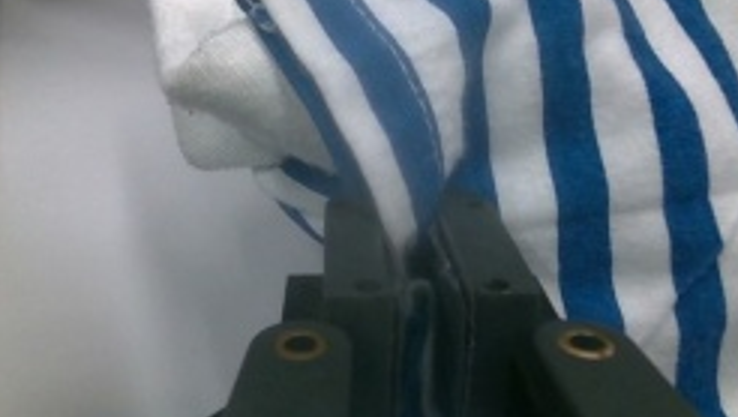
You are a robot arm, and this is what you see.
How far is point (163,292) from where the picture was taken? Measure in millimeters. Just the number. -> 174
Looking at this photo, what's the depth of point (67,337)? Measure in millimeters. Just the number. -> 166
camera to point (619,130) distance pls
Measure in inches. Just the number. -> 5.0
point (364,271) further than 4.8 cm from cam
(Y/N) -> Y
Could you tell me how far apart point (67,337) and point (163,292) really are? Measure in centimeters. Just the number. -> 2.7
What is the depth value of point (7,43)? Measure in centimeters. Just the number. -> 24.4
